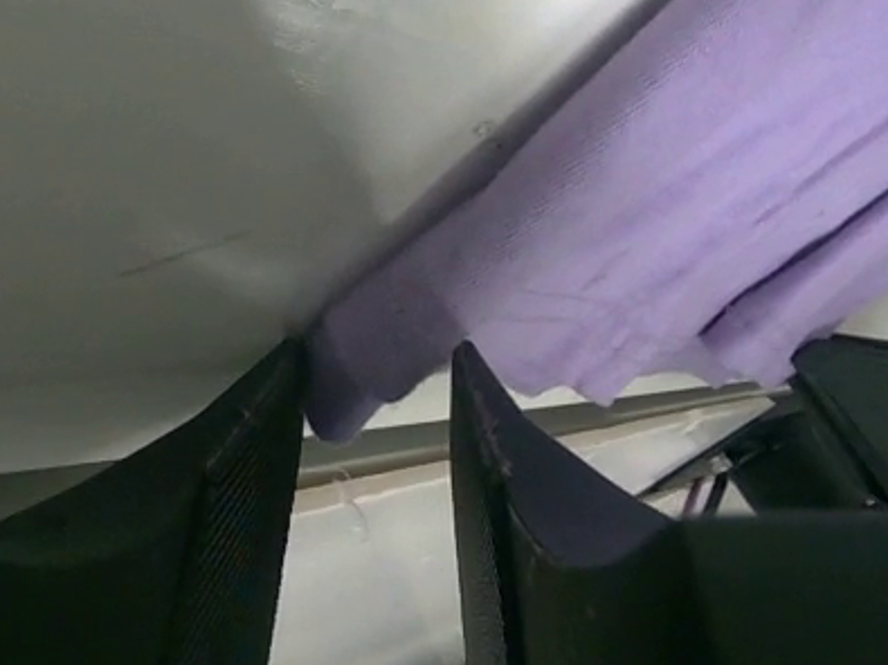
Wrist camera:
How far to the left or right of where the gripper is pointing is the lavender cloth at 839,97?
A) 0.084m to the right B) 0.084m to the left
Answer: A
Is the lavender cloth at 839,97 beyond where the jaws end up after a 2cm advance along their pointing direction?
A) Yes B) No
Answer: A
